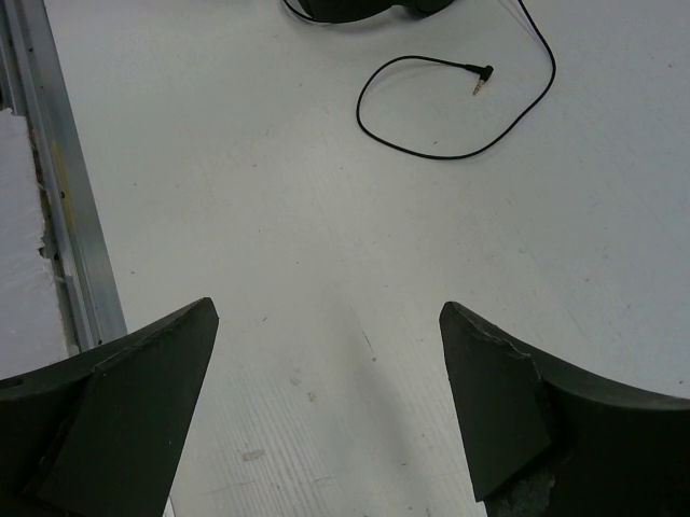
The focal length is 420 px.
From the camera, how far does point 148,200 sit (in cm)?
34.6

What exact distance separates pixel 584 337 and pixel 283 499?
0.221 metres

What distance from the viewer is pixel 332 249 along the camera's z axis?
0.316m

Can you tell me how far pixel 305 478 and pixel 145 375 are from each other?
198 mm

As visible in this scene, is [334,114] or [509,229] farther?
[334,114]

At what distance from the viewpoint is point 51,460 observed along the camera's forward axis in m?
0.066

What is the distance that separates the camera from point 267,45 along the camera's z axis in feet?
1.300

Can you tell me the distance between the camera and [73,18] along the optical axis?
17.04 inches

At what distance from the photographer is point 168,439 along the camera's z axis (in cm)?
11.2

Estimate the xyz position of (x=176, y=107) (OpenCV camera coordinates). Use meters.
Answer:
(-0.153, -0.143, 0.379)

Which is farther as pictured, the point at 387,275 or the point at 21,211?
the point at 21,211

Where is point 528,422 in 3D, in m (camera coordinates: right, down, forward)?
(0.037, 0.032, 0.084)

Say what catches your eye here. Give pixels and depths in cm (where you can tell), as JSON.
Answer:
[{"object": "cord", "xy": [485, 73]}, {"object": "metal rail", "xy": [54, 184], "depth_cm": 36.6}]

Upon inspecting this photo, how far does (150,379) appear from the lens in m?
0.100

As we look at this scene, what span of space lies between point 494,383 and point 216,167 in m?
0.309

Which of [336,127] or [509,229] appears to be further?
[336,127]

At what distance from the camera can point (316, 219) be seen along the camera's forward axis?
1.071ft

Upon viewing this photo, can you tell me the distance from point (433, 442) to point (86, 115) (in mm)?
404
